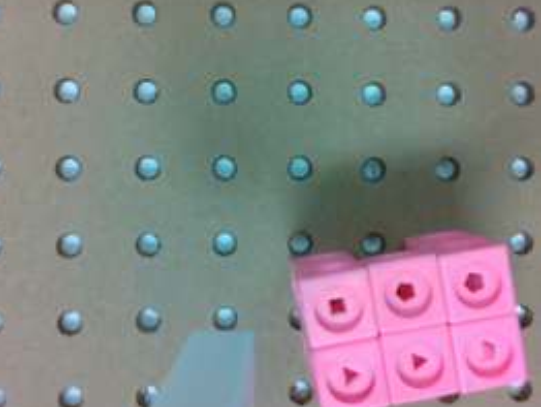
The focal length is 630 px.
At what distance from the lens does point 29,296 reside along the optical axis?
0.692 ft

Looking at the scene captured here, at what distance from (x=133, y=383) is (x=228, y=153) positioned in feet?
0.269

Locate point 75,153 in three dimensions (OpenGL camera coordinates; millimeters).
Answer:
(-63, 16, -209)

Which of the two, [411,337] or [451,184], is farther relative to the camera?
[451,184]

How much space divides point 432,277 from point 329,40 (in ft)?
0.283

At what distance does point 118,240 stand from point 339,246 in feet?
0.240

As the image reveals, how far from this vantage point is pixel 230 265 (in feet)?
0.696

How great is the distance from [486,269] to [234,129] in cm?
9.1

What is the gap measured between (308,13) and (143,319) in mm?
116

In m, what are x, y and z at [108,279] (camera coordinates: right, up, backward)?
(-0.053, -0.025, -0.211)

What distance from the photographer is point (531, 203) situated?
215mm

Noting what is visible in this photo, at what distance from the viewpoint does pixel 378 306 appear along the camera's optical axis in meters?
0.175

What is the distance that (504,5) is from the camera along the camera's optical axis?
21.1cm

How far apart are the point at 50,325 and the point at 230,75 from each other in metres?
0.101

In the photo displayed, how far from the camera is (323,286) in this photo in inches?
6.88

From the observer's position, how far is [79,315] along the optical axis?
0.212 m

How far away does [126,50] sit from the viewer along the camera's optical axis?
208 millimetres

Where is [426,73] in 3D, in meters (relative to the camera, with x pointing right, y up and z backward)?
(0.052, 0.044, -0.211)

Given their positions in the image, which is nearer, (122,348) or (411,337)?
(411,337)

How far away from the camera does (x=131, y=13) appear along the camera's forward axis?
207 mm
